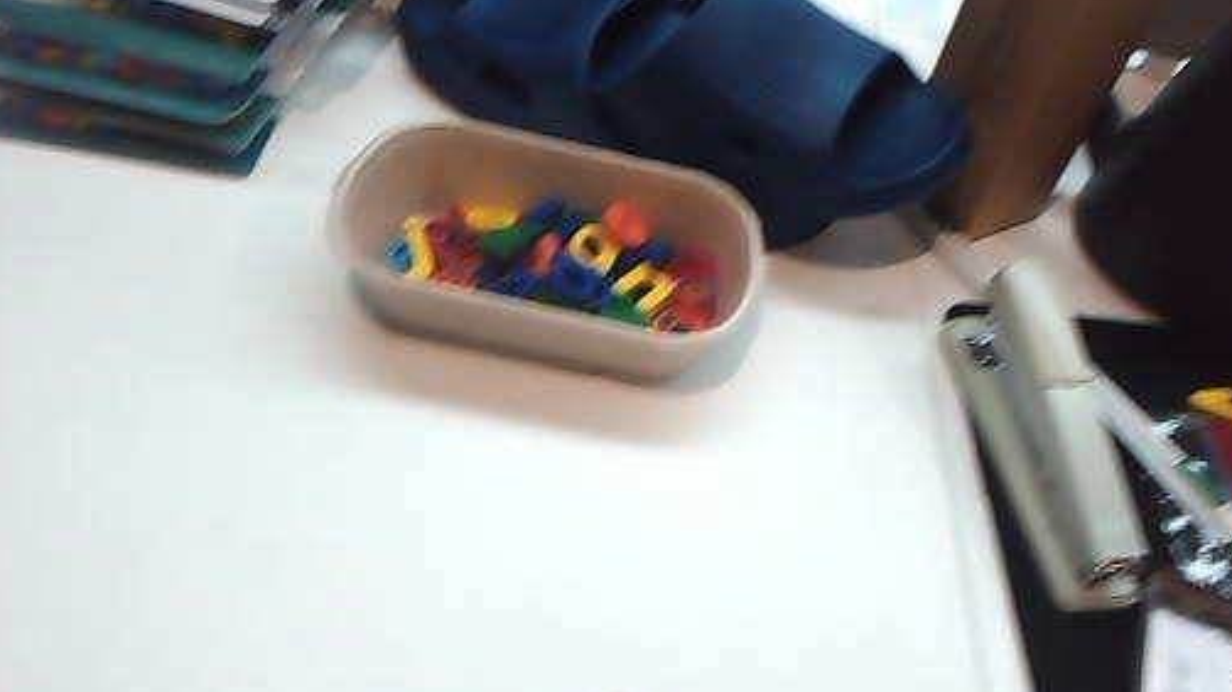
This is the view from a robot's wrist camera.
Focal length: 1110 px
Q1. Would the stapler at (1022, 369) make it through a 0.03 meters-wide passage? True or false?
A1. false

